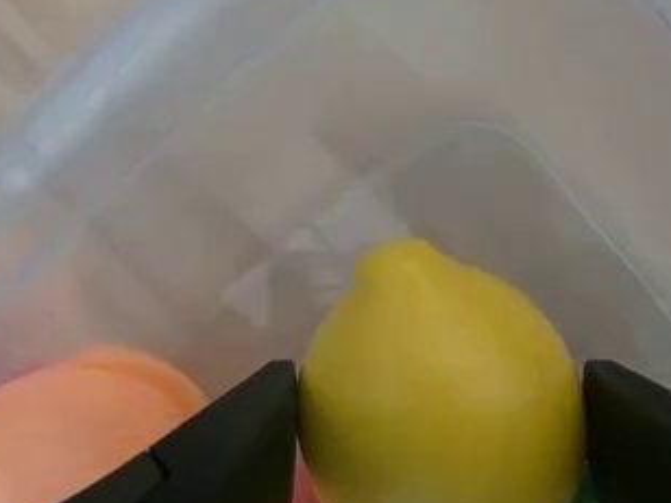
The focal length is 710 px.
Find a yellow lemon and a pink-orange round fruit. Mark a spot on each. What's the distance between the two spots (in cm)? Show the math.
Yellow lemon: at (441, 406), depth ≈ 9.1 cm
Pink-orange round fruit: at (51, 443), depth ≈ 10.8 cm
Difference in the image plane ≈ 5.9 cm
Depth difference = 10.8 - 9.1 = 1.7 cm
Total distance = √(difference in the image plane² + depth difference²) = √(5.9² + 1.7²) = 6.1 cm
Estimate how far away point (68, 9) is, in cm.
15.1
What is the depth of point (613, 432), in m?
0.095
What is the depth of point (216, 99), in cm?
14.9
